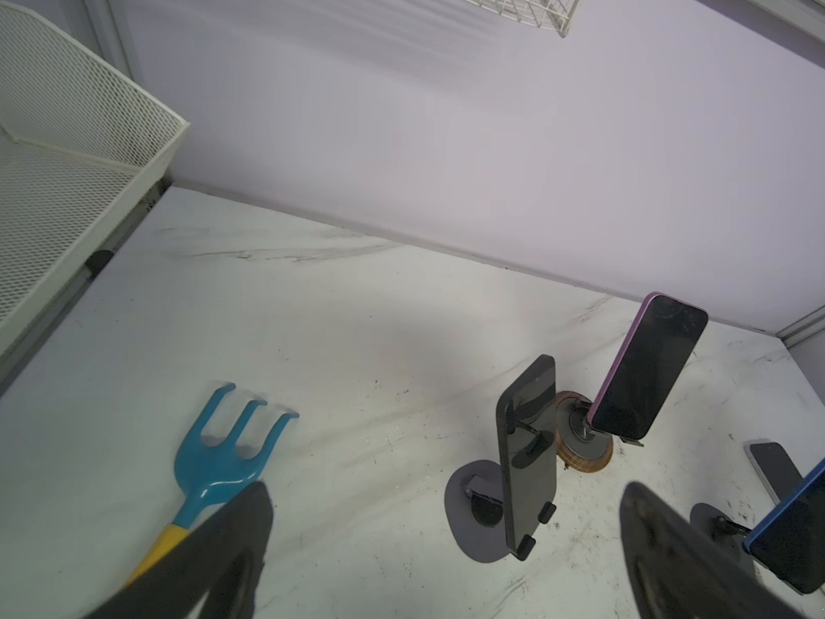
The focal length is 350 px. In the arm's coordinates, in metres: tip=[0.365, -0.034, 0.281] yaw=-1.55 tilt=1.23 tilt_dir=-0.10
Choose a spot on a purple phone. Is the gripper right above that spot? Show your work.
Purple phone: at (669, 323)
Going straight down, the gripper lands at: (348, 594)
Offset right in the image ~ 0.252 m
Offset up in the image ~ 0.189 m
Image right, in the arm's axes = (cos(yaw), sin(yaw)) = (cos(-1.55), sin(-1.55)) = (0.021, -1.000)
Image up, in the arm's axes = (-sin(yaw), cos(yaw)) = (1.000, 0.021)
Move = offset right * image right + offset up * image up = 0.252 * (0.021, -1.000) + 0.189 * (1.000, 0.021) = (0.194, -0.248) m
New position = tip + move = (0.365, -0.034) + (0.194, -0.248) = (0.559, -0.282) m
Length of the move = sqrt(0.194**2 + (-0.248)**2) = 0.315 m
Lined up (within 0.02 m)? 0.315 >= 0.02, so no
